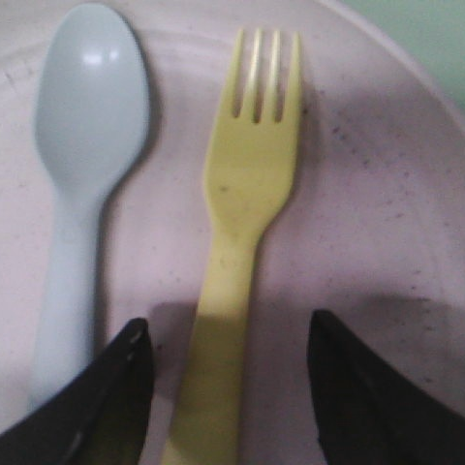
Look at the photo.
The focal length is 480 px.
lateral offset of the plate at 396,234 from the gripper fingers? Round it.
right: 2 inches
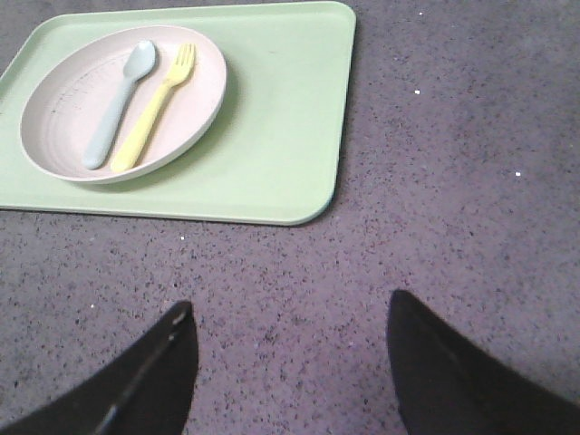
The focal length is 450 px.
lateral offset of the plate at 65,108 from the gripper fingers? Round it.
left: 9 inches
